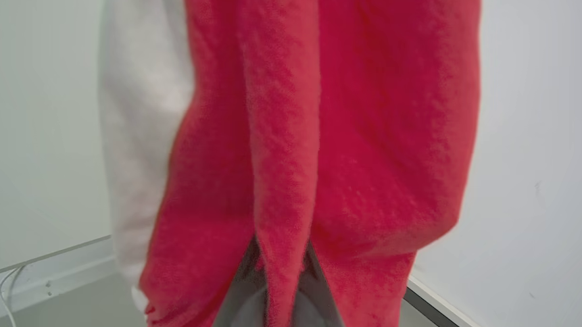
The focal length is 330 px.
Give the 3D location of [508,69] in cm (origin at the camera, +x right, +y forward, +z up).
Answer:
(28.8, 45.7, 12.4)

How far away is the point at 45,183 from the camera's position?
18.15 inches

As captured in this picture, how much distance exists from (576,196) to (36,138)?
702 mm

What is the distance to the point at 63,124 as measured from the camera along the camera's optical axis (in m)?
0.458

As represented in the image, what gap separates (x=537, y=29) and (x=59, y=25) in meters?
0.596

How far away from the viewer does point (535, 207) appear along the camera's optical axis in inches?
17.37

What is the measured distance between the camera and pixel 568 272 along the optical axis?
16.29 inches

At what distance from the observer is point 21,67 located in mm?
418

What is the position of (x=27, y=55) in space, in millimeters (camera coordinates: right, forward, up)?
(-329, 419, 135)

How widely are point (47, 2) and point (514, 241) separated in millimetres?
691

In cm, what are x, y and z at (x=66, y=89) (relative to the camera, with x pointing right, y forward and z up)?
(-30.1, 45.1, 9.9)

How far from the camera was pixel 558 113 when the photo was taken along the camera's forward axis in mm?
416

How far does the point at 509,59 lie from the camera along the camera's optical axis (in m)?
0.455

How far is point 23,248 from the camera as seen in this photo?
0.459 meters

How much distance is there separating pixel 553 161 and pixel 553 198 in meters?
0.048

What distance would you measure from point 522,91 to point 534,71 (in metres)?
0.027

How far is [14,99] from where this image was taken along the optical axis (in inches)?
16.56
